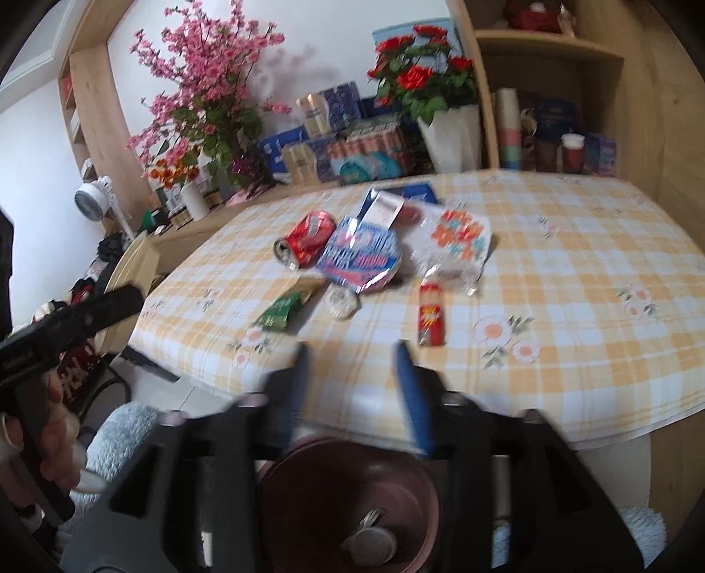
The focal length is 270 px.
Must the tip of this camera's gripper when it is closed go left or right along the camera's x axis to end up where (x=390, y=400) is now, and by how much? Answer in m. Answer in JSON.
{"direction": "right", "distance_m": 0.029}

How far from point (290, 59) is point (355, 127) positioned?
0.49m

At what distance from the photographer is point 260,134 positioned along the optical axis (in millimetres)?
1073

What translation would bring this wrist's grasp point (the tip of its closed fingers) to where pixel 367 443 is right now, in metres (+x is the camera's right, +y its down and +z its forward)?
(0.011, 0.102, 0.075)

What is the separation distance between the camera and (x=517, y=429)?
0.196 feet

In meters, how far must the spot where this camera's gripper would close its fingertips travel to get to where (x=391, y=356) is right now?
0.12

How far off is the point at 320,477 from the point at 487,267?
434mm

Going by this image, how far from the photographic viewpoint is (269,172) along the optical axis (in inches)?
43.53

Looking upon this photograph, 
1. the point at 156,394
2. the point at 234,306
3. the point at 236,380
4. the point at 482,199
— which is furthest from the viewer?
the point at 156,394

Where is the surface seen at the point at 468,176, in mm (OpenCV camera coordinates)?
(267, -245, 555)

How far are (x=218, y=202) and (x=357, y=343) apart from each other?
53.09 inches

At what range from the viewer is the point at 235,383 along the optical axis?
274 millimetres

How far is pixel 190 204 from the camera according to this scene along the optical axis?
3.730ft

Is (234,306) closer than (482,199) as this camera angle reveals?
Yes

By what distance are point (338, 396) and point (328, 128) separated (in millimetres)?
864

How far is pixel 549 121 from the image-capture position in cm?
58.1

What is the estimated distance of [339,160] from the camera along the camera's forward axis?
69.0cm

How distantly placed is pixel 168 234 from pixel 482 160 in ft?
4.99

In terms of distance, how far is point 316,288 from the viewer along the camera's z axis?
0.35 metres

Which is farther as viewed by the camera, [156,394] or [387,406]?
[156,394]

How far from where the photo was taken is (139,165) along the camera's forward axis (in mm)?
1444

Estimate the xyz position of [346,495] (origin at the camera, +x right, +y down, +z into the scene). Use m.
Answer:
(-0.014, 0.437, 0.433)

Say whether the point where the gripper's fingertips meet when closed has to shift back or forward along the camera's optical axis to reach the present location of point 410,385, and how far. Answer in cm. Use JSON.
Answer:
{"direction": "back", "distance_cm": 4.0}

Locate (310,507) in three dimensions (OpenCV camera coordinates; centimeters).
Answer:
(-7.7, 40.8, 36.4)

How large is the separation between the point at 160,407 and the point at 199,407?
0.26 meters

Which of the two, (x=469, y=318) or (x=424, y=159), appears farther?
(x=424, y=159)

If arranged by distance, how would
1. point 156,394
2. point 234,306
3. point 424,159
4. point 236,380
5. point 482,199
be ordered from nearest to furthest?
point 236,380
point 234,306
point 482,199
point 424,159
point 156,394
